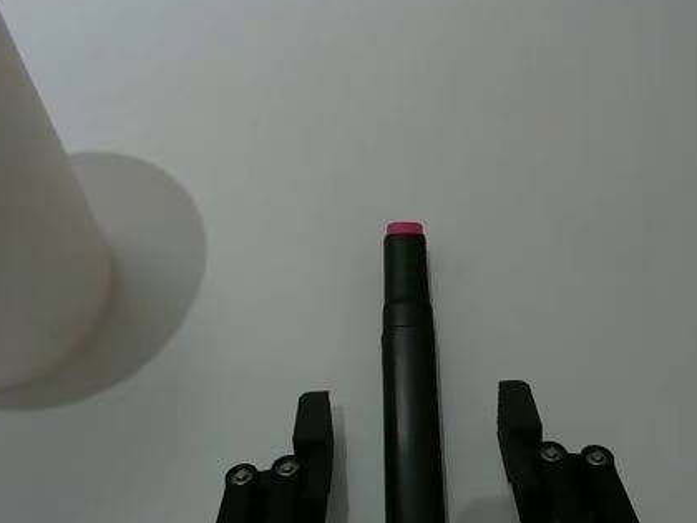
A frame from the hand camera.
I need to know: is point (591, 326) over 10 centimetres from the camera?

yes

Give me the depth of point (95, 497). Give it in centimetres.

About 21.0 centimetres from the camera.

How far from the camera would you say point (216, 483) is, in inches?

Maybe 8.2 inches.

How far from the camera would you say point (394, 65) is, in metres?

Around 0.279 metres.

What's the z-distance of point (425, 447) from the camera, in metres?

It's about 0.193 metres away.

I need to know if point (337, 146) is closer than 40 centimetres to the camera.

yes

